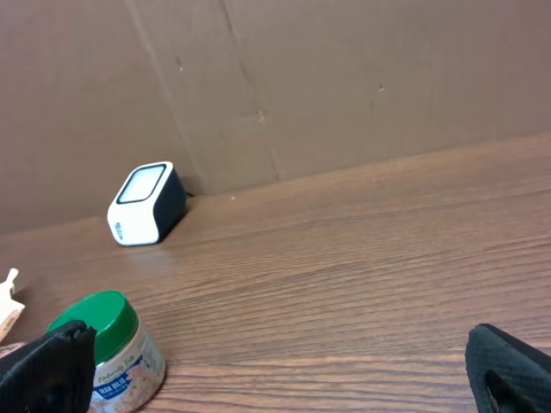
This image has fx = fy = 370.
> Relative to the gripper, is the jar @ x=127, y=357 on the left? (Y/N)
Y
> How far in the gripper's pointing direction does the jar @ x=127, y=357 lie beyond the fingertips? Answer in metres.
0.141 metres ahead.
